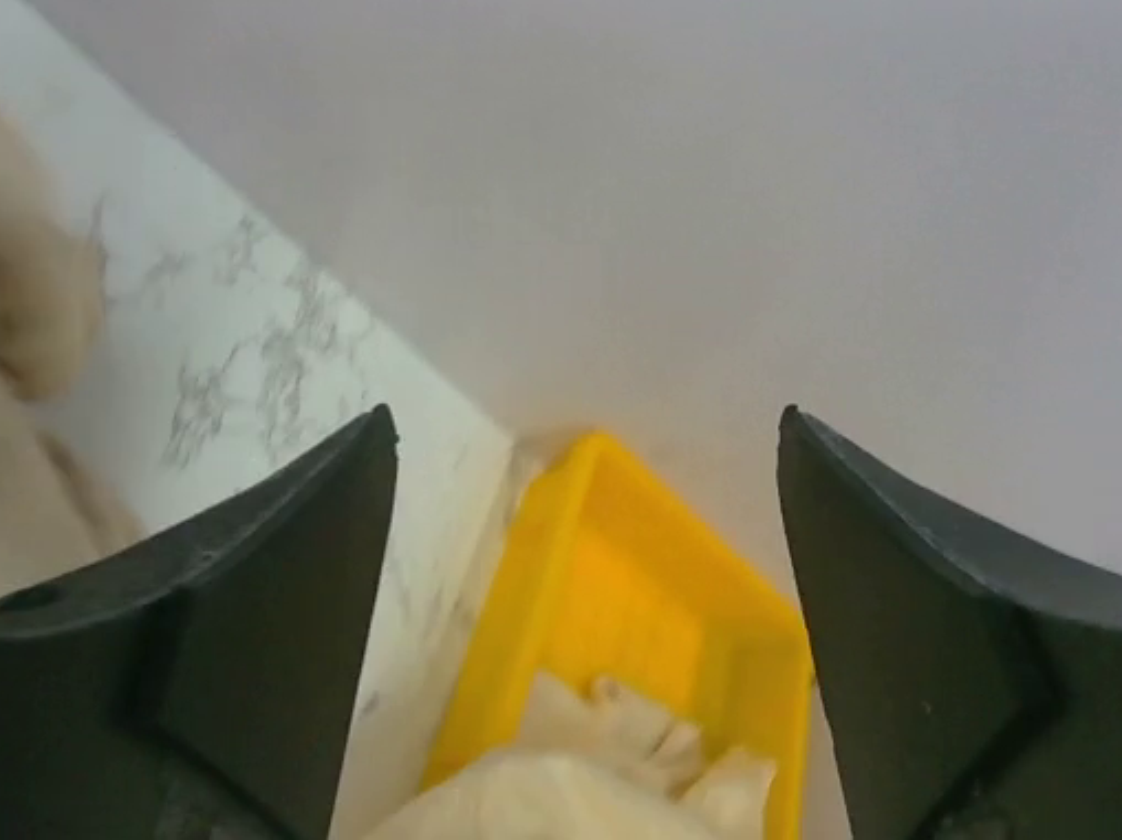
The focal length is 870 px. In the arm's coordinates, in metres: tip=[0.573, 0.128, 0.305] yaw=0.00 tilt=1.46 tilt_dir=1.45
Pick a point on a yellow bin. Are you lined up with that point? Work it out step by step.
Yellow bin: pixel (616, 585)
Going straight down, the gripper lands at: (14, 645)
Gap right in the picture ≈ 0.325 m
Gap up in the picture ≈ 0.078 m
Picture right, in the arm's axes = (cos(yaw), sin(yaw)) = (cos(0.00), sin(0.00)) = (1.000, 0.000)
Picture up, in the arm's axes = (-sin(yaw), cos(yaw)) = (0.000, 1.000)
Move = gap right × picture right + gap up × picture up = 0.325 × (1.000, 0.000) + 0.078 × (0.000, 1.000) = (0.325, 0.078) m
Target = tip + move = (0.573, 0.128) + (0.325, 0.078) = (0.898, 0.206) m
Length of the move = √(0.325² + 0.078²) = 0.334 m
Lined up (within 0.02 m)? 0.334 ≥ 0.02, so no
